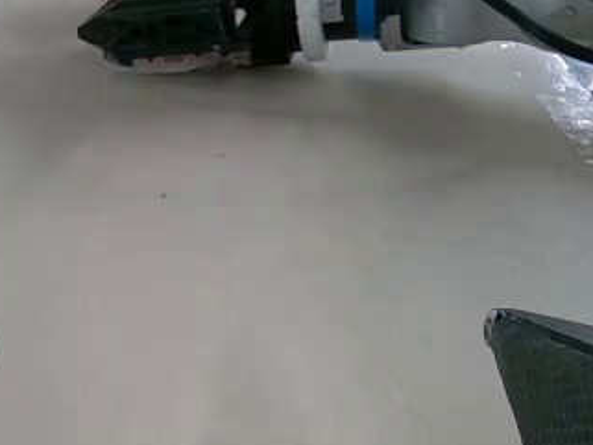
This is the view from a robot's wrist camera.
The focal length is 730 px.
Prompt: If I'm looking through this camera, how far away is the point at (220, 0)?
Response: 350 millimeters

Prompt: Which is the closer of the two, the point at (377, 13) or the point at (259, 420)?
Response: the point at (259, 420)

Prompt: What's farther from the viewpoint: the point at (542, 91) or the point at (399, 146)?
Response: the point at (542, 91)

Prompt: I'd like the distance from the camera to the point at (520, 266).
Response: 247 millimeters

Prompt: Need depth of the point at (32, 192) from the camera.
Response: 275 millimeters

